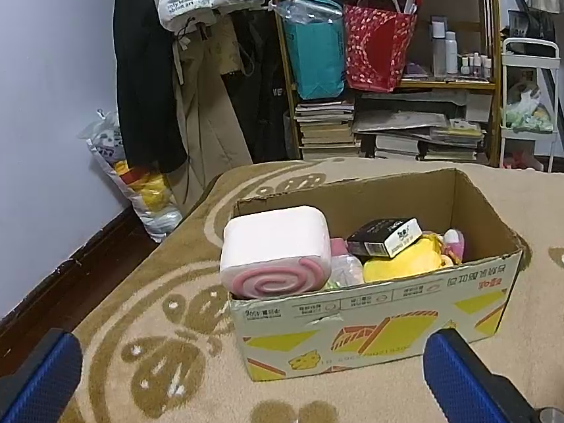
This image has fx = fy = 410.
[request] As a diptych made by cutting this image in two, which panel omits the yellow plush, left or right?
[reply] left
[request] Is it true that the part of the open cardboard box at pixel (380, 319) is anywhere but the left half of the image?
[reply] yes
